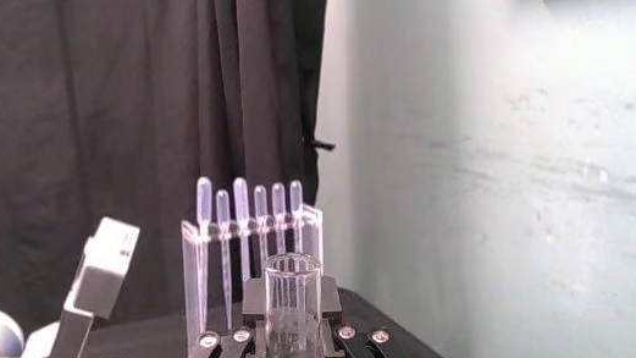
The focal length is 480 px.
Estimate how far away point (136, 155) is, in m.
1.169
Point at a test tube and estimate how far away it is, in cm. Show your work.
Pixel: (285, 354)
Edges: (266, 322), (320, 321)
Span in the image = √((320 - 266)² + (322 - 321)²) = 54 px
True span ≈ 1.6 cm
Distance from the camera = focal length × true span / span in the image = 480 × 1.6 / 54 = 14.2 cm
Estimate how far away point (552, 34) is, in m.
0.730
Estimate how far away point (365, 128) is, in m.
1.250
